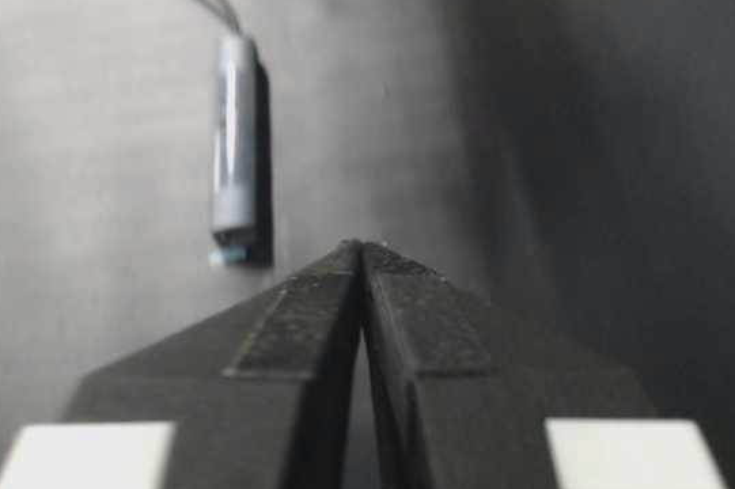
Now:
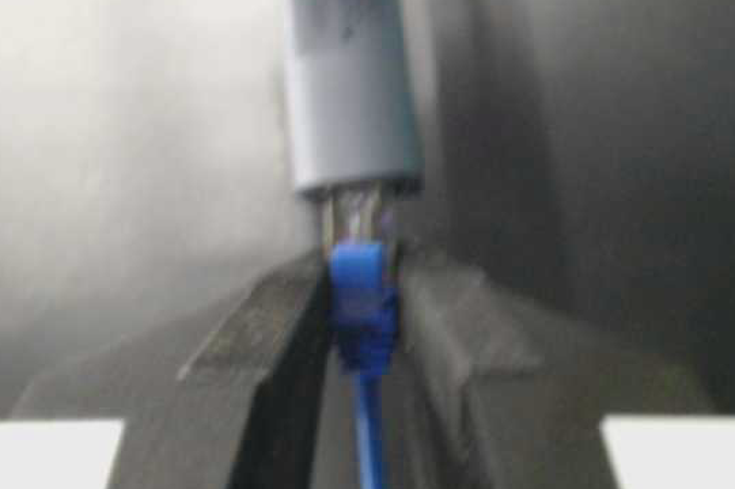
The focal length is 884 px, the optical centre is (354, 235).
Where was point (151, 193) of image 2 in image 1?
[123, 205]
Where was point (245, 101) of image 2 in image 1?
[175, 162]
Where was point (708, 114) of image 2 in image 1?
[403, 160]
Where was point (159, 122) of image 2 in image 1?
[129, 173]
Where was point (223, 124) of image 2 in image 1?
[163, 172]
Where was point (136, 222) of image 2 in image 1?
[115, 218]
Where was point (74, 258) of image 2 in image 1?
[80, 236]
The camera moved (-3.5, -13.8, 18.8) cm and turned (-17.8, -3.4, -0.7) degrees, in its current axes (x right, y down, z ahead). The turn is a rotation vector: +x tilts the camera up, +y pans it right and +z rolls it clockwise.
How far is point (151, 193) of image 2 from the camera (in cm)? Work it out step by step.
Same point in image 1: (123, 205)
Lens distortion: small
Corrected for the turn = (123, 205) rotated by (17.8, 3.4, 0.7) degrees = (168, -83)
Disparity in y = -83 - 193 = -276 px
Pixels from centre = -83 - 235 = -318 px
Depth = (focal length · move down - pixels from centre · move ahead) / disparity = (884 · (-13.8) - (-318) · 18.8) / (-276) = (-12199.2 - (-5978.4)) / (-276) = -6220.8 / (-276) = 22.5 cm
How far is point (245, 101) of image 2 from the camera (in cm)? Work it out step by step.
Same point in image 1: (175, 162)
Lens distortion: small
Corrected for the turn = (175, 162) rotated by (17.8, 3.4, 0.7) degrees = (220, -131)
Disparity in y = -131 - 101 = -232 px
Pixels from centre = -131 - 235 = -366 px
Depth = (focal length · move down - pixels from centre · move ahead) / disparity = (884 · (-13.8) - (-366) · 18.8) / (-232) = (-12199.2 - (-6880.8)) / (-232) = -5318.4 / (-232) = 22.9 cm
